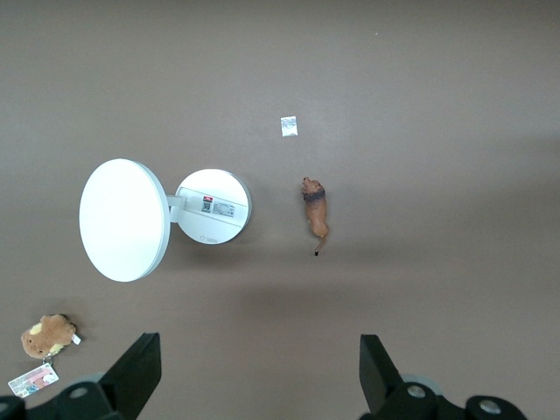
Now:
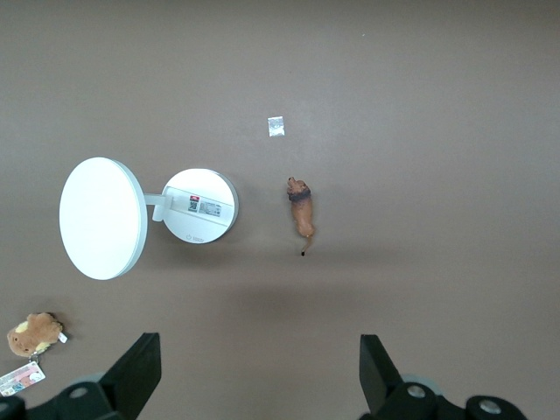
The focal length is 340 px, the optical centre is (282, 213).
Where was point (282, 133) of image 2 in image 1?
[295, 133]
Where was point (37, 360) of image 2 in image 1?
[50, 362]
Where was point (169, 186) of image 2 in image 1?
[182, 187]
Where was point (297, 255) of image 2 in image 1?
[311, 254]
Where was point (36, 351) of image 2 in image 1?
[50, 353]
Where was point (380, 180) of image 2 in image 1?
[393, 179]
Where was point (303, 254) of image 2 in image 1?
[316, 254]
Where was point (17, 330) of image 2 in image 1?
[31, 332]
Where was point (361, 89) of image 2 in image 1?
[374, 88]
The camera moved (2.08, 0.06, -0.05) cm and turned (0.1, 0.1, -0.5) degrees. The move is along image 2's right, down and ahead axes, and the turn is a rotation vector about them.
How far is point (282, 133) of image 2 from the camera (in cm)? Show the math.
Match in image 1: (295, 133)
Lens distortion: small
Corrected for the turn = (295, 133) rotated by (-0.1, -0.1, 0.5) degrees = (295, 134)
Parallax in x = 295 - 282 = 13 px
Pixels from centre = 295 - 282 = 13 px
Depth = (focal length × move right - pixels from centre × move ahead) / parallax = (340 × 2.08 - 13 × (-0.05)) / 13 = (707.2 - (-0.65)) / 13 = 707.85 / 13 = 54.5 cm
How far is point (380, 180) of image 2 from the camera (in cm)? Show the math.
Match in image 1: (393, 179)
Lens distortion: small
Corrected for the turn = (393, 179) rotated by (-0.1, -0.1, 0.5) degrees = (393, 181)
Parallax in x = 393 - 380 = 13 px
Pixels from centre = 393 - 282 = 111 px
Depth = (focal length × move right - pixels from centre × move ahead) / parallax = (340 × 2.08 - 111 × (-0.05)) / 13 = (707.2 - (-5.55)) / 13 = 712.75 / 13 = 54.8 cm
